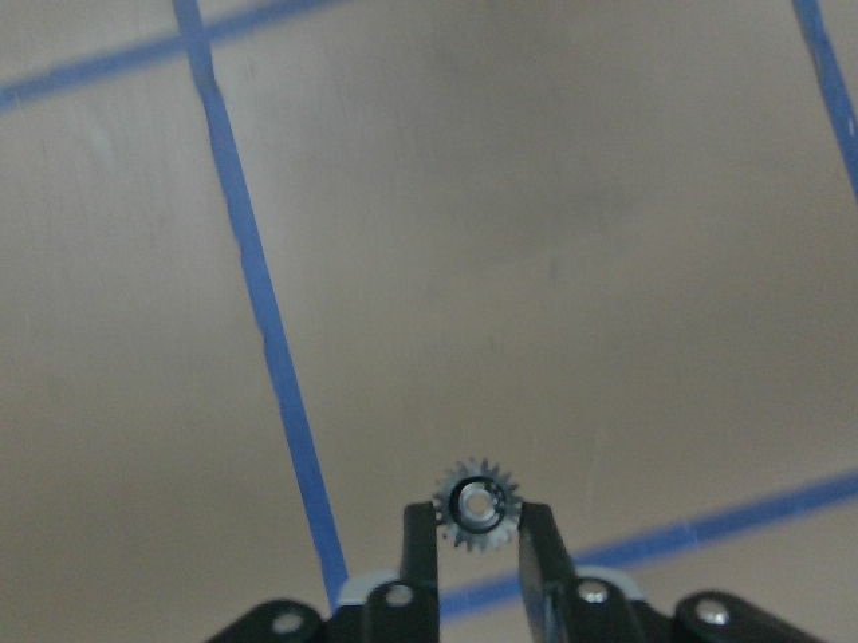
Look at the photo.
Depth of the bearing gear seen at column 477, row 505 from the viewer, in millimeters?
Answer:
The depth is 165 millimeters.
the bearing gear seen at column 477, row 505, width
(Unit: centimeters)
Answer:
I'd put it at 2.2 centimeters.
